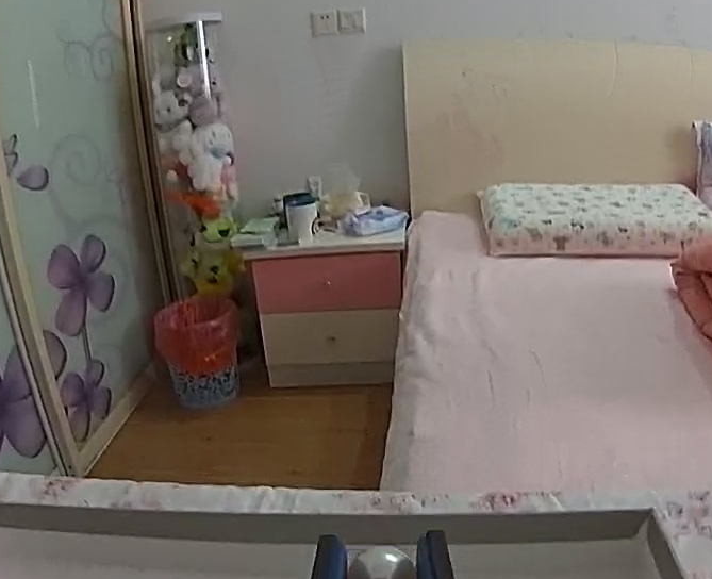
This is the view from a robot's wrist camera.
camera depth of the point at 585,397 ... 1.0 metres
distance the point at 611,342 to the point at 674,276 ... 0.3 metres
the point at 611,342 observed depth ... 1.2 metres
the point at 674,276 distance from lens ... 1.4 metres
direct distance the point at 147,204–the point at 177,50 ... 0.5 metres
viewer distance to the point at 147,204 ... 2.2 metres
measured depth of the point at 647,0 ... 1.8 metres
